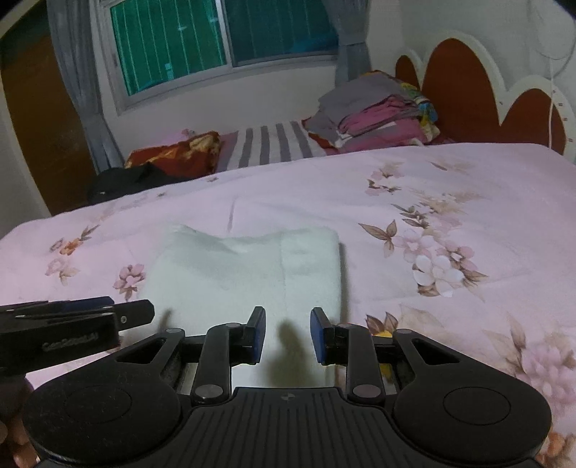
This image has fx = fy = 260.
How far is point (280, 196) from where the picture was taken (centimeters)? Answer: Close to 40.2 cm.
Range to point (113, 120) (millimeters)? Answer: About 1544 mm from the camera.
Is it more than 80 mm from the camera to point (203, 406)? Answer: no
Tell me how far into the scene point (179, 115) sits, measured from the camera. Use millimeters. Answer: Its depth is about 1640 mm.
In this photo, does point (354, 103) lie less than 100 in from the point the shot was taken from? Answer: yes
